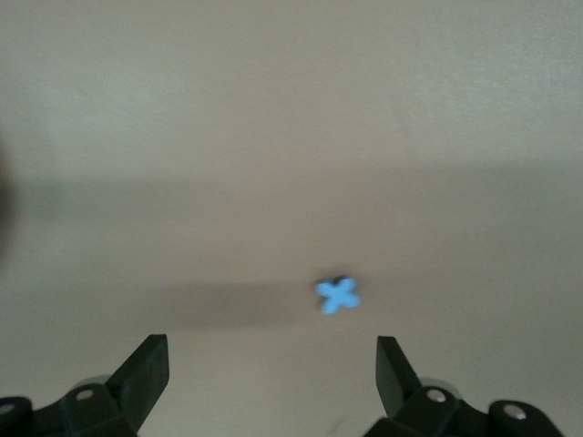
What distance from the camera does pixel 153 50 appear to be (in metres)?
0.221

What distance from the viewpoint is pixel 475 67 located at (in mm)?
219

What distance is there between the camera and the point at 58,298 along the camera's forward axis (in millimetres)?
260

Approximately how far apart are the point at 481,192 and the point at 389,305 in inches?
3.95

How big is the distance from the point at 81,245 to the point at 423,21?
0.891ft

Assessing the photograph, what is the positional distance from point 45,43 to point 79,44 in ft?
0.072

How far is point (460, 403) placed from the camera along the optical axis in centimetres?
10.3

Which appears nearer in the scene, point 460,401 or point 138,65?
point 460,401

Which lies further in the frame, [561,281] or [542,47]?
[561,281]

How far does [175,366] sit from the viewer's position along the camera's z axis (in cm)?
27.1

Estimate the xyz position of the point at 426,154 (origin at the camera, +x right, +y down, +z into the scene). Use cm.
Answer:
(8.7, -4.5, 23.1)

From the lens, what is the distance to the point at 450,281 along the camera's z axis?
9.87 inches

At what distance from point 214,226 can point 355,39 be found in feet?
0.496

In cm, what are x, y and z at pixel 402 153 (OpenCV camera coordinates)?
(7.1, -4.5, 23.2)

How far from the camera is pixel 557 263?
0.807 feet

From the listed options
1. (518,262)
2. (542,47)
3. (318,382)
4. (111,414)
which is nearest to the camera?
(111,414)

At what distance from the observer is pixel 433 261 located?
0.813ft

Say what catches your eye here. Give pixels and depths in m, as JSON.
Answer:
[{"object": "letter", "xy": [338, 296], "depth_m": 0.246}]
